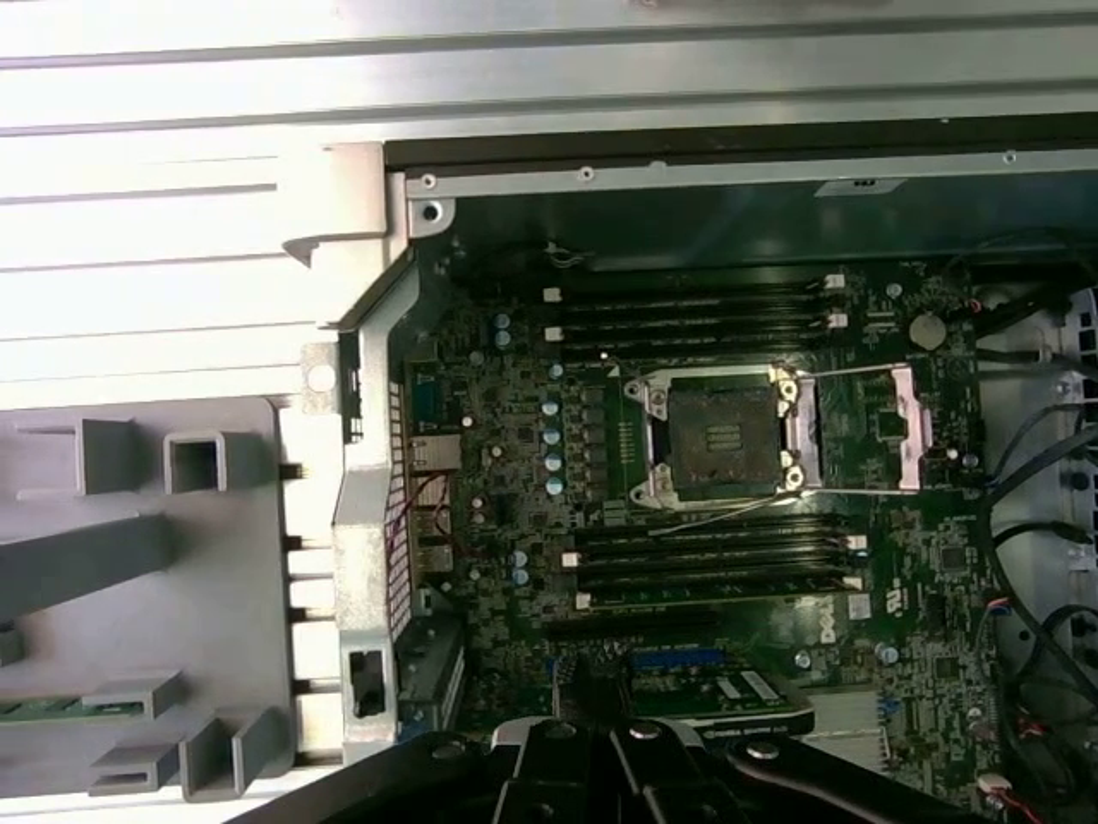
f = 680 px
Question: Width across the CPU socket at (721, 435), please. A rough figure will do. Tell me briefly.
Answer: Approximately 87 millimeters.

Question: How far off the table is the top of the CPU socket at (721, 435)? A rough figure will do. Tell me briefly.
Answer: Its top is 25 millimeters up.

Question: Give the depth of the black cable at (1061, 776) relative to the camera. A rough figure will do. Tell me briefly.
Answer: Maybe 353 millimeters.

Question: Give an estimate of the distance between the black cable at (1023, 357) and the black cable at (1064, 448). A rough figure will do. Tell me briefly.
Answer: My estimate is 96 millimeters.

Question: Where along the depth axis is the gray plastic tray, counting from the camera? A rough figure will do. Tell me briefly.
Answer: Close to 369 millimeters.

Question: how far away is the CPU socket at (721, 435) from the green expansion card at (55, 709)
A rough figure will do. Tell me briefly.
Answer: approx 377 millimeters

